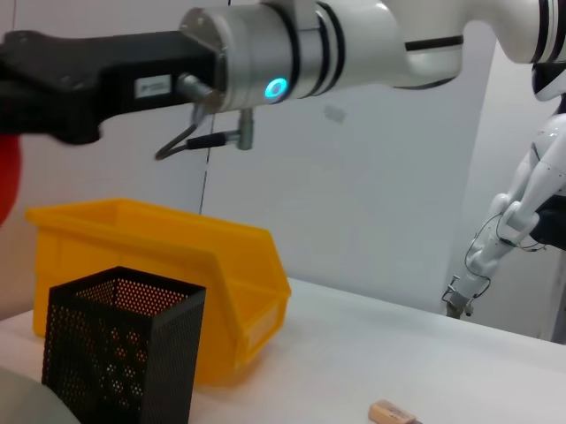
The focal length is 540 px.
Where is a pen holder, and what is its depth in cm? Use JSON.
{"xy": [125, 354], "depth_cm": 31.0}
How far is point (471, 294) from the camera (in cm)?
186.1
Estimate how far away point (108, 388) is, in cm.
31.6
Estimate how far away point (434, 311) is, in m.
0.80
